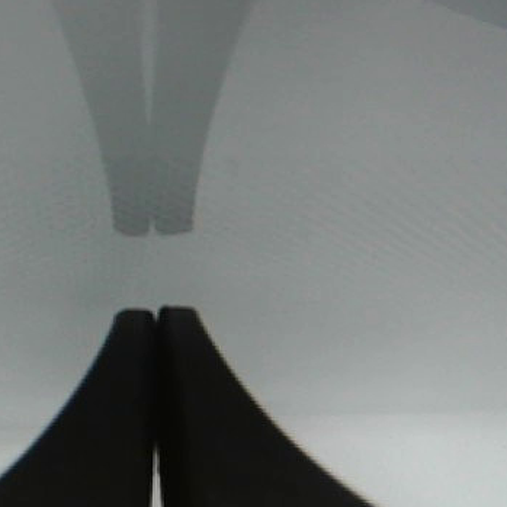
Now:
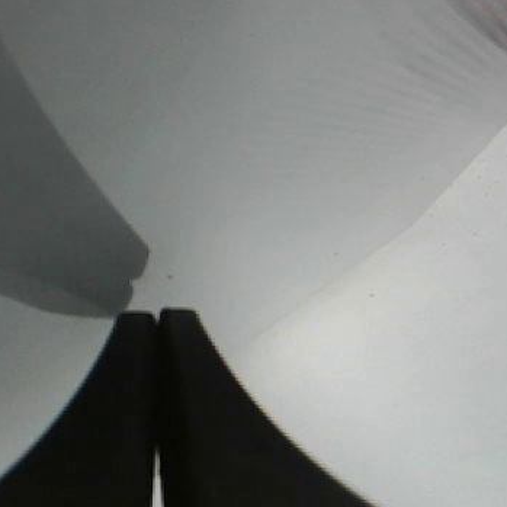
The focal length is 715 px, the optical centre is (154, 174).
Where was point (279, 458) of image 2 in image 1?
on the gripper
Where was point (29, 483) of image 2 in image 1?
on the gripper
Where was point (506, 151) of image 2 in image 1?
out of view
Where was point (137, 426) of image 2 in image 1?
on the gripper
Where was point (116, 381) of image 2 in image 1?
on the gripper
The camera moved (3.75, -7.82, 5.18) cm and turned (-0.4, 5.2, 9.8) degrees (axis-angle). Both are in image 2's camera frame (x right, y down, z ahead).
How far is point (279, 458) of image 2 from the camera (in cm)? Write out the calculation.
Same point in image 1: it moves with the camera, so can't triangulate
Depth ≈ 7.5 cm
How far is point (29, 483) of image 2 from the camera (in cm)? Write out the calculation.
Same point in image 1: it moves with the camera, so can't triangulate
Depth ≈ 7.0 cm
